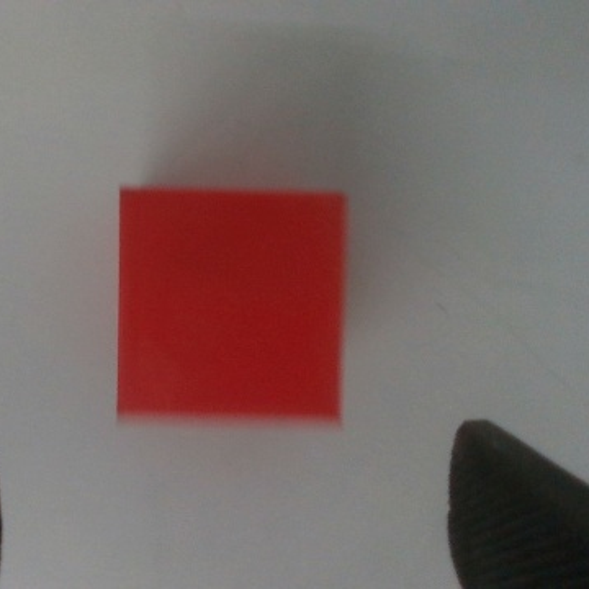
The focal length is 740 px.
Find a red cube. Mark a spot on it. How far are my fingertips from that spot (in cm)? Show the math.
Where the fingertips would meet: at (229, 476), depth ≈ 11.9 cm
Red cube: at (233, 252), depth ≈ 15.9 cm
Forward = object depth - fingertip depth = 15.9 - 11.9 = 4.0 cm
Right of the fingertips ≈ 0.2 cm
Down from the fingertips ≈ -3.8 cm
Straight-line distance = √(forward² + right² + down²) = √(4.0² + 0.2² + (-3.8)²) = 5.5 cm
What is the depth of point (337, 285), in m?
0.16
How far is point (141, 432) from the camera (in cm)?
21.5
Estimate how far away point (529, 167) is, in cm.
21.1
